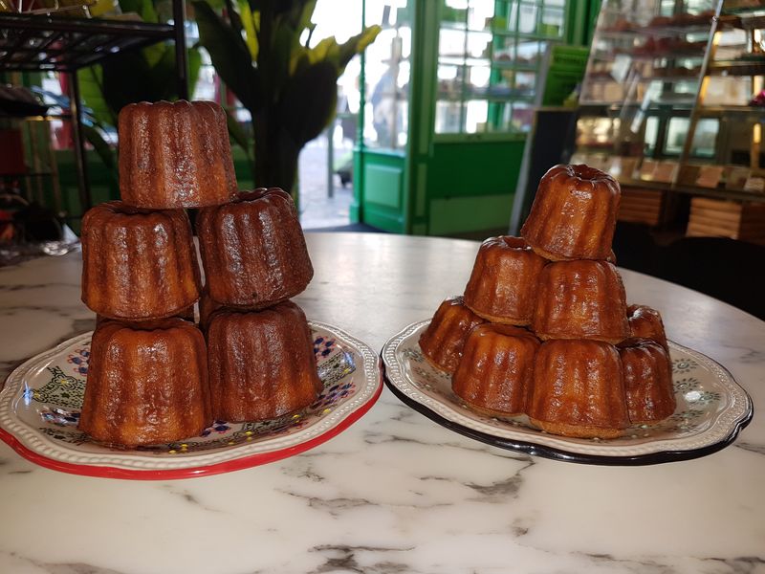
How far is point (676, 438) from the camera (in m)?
0.326
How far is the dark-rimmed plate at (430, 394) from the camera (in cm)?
33.7
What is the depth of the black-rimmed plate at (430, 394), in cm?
33.7
